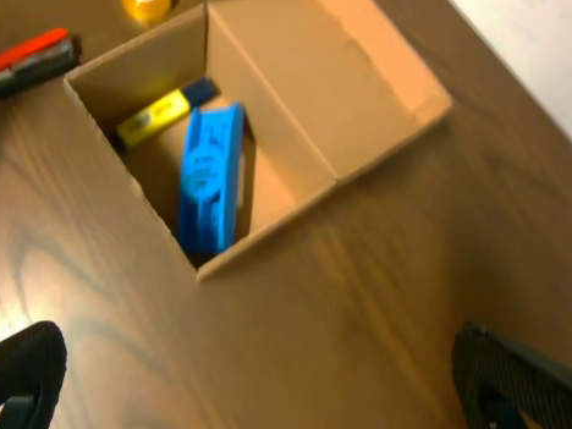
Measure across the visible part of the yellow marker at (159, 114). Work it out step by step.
True size ≈ 11.1 cm
Endpoints: (121, 139), (211, 82)
Apparent size = √((211 − 121)² + (139 − 82)²) = 107 px
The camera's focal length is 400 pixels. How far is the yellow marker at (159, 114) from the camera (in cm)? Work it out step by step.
Distance from the camera = focal length × true size ÷ apparent size = 400 × 11.1 ÷ 107 = 41.5 cm
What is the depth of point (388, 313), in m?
0.401
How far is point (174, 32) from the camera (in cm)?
34.1
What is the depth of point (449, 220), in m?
0.434
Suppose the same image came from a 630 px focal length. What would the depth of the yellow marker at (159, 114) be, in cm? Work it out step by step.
Distance from the camera = focal length × true size ÷ apparent size = 630 × 11.1 ÷ 107 = 65.4 cm
